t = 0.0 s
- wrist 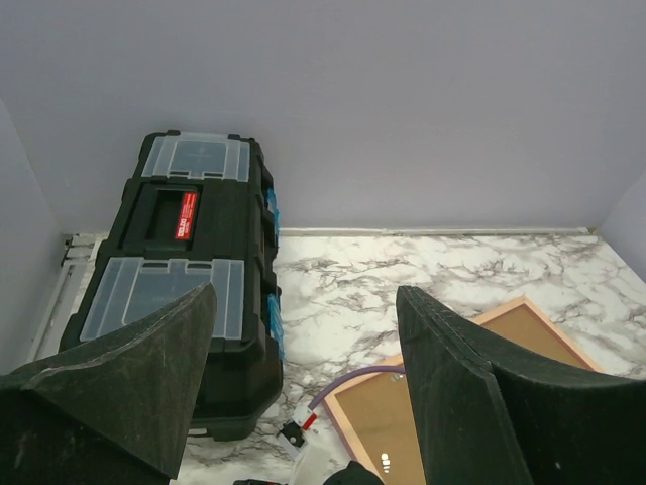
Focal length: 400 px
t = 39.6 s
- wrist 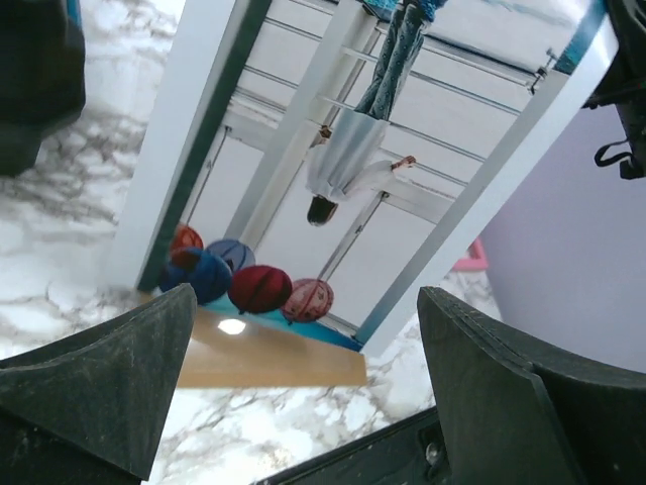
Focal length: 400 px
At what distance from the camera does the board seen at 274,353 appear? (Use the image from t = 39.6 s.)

471mm

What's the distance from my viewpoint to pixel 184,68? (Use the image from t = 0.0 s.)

552mm

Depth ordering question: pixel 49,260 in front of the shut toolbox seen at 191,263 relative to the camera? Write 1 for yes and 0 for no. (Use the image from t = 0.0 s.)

0

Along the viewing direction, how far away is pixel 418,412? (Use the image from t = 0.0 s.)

121mm

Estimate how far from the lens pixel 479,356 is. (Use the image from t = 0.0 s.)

81mm

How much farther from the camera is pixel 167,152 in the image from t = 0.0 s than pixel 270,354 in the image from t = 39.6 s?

100mm

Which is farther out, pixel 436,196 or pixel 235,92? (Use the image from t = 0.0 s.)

pixel 436,196

